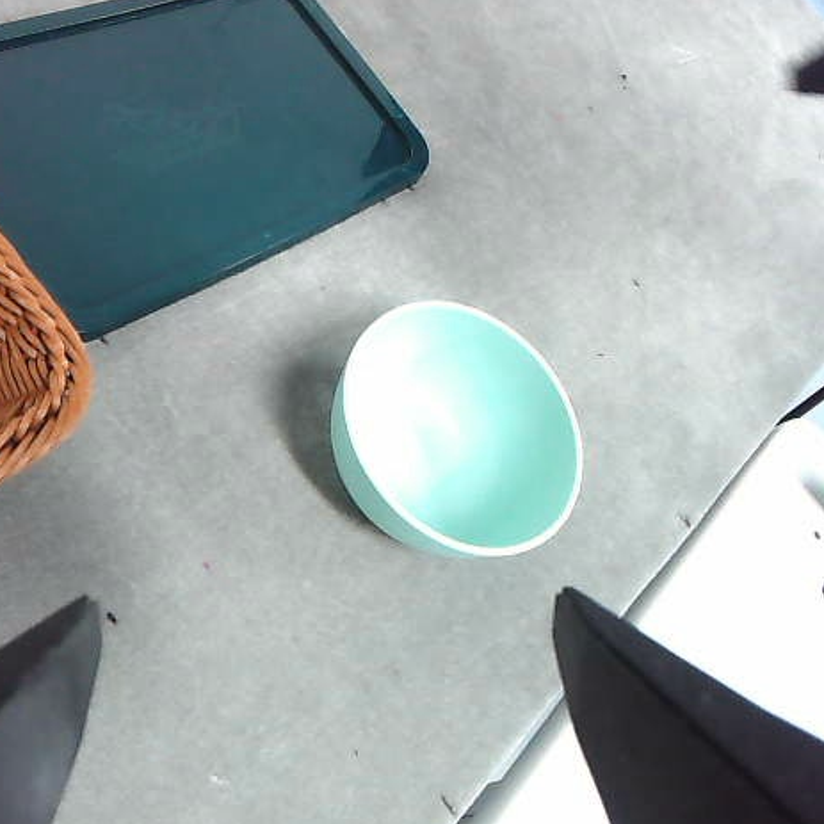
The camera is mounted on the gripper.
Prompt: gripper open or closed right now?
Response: Open

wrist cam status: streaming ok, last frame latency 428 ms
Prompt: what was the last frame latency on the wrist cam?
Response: The last frame latency was 428 ms.

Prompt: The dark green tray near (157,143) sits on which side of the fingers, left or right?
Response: left

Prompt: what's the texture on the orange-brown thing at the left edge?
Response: It has a woven, wicker-like texture.

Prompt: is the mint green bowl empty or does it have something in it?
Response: Empty

